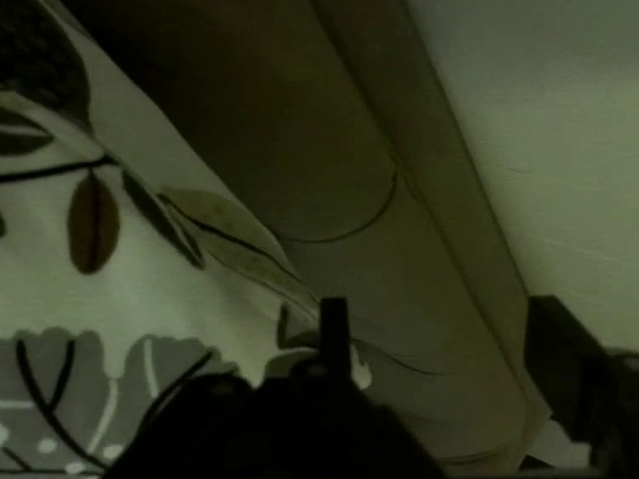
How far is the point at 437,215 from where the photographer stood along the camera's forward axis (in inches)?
18.62

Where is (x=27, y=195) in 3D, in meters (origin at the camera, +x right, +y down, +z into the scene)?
(-0.078, -0.012, 0.167)

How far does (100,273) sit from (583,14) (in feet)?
0.961

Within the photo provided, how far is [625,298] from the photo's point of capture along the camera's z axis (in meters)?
0.506

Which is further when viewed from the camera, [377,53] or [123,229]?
[377,53]

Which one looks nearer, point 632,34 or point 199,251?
point 199,251

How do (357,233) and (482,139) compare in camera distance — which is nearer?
(357,233)

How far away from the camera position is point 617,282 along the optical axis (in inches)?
19.52

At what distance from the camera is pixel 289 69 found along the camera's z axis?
1.091 ft

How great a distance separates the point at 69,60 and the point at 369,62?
22.6 centimetres

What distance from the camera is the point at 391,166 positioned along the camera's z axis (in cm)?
39.8

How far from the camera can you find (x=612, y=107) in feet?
1.219

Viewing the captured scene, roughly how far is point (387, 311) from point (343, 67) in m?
0.180

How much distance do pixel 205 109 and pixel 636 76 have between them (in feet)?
0.784

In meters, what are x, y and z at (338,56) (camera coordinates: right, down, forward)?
(0.011, -0.104, 0.353)

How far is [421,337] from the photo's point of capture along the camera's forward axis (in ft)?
1.548

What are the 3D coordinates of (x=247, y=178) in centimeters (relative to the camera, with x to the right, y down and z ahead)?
(-4.3, -3.7, 37.6)

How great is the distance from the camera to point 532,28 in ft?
1.203

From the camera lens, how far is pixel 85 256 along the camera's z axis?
17.6 centimetres

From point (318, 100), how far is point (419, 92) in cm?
10.8

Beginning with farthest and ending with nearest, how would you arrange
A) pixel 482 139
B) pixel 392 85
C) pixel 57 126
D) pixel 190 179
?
pixel 482 139, pixel 392 85, pixel 190 179, pixel 57 126

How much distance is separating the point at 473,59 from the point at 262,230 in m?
0.247

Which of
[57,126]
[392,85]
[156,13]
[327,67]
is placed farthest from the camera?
[392,85]
